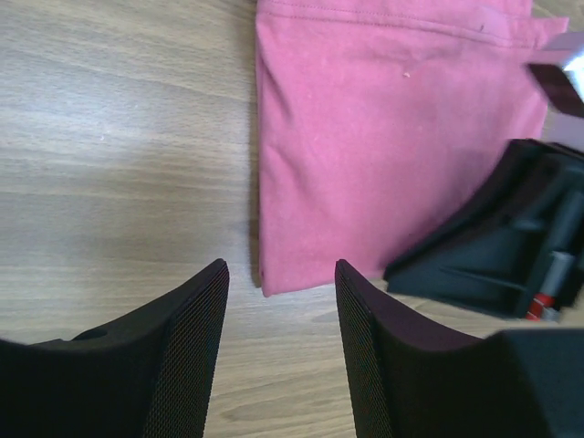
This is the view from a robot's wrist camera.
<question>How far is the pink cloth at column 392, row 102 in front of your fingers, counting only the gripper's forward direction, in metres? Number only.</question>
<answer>0.139</answer>
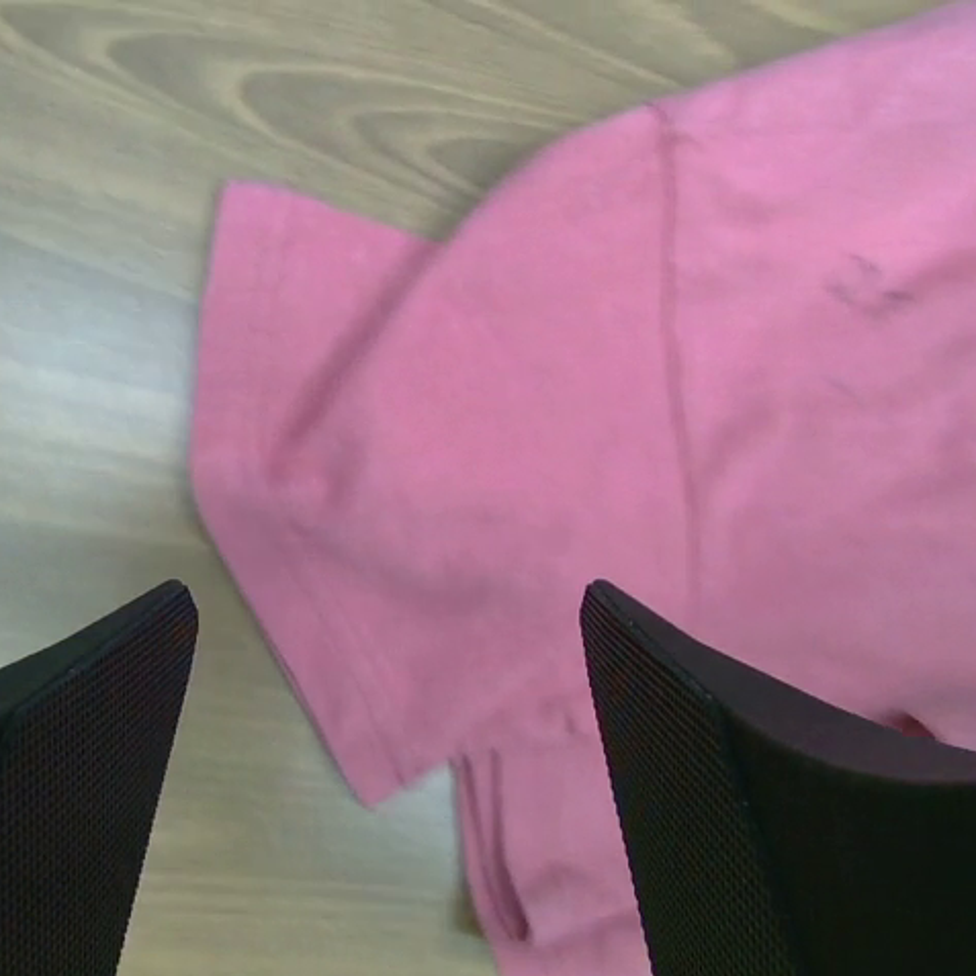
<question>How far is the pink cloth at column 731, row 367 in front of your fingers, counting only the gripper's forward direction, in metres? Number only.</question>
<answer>0.122</answer>
